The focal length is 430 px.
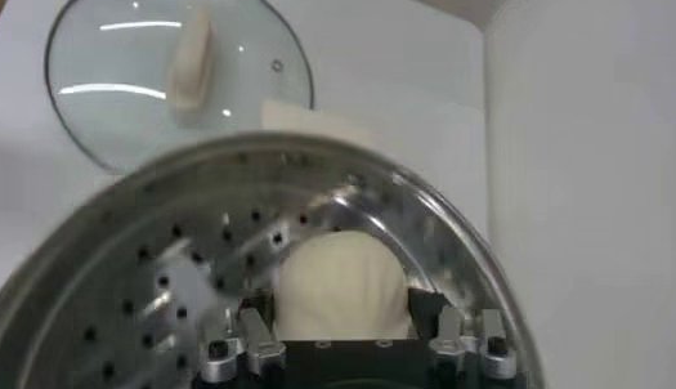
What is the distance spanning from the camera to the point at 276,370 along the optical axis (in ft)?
0.483

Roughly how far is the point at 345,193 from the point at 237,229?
0.259 ft

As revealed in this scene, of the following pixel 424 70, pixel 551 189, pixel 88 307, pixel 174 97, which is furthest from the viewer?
pixel 424 70

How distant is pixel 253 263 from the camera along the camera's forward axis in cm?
29.0

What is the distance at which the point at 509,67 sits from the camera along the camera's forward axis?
62.0 centimetres

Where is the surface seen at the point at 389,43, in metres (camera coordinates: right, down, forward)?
(0.072, -0.212, 0.603)

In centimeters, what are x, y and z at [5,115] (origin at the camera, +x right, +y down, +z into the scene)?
(-32.2, -7.7, 39.7)

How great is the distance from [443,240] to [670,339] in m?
0.227

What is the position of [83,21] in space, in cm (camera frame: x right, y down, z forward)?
(-27.9, -18.9, 45.4)

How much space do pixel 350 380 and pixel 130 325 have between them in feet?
0.557

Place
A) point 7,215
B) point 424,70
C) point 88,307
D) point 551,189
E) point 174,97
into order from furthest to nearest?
point 424,70
point 551,189
point 174,97
point 7,215
point 88,307

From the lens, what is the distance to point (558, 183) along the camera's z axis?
490 millimetres

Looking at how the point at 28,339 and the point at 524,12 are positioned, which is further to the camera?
the point at 524,12

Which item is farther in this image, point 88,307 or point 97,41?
point 97,41

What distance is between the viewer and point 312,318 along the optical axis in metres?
0.215

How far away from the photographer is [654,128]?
0.404 meters

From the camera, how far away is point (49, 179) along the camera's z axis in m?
0.393

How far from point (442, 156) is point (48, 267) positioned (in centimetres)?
47.6

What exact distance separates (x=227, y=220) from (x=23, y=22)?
35.2 cm

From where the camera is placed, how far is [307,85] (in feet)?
1.734

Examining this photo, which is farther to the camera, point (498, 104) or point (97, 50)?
point (498, 104)

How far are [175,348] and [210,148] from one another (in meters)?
0.127

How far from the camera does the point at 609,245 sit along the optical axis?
0.415 m
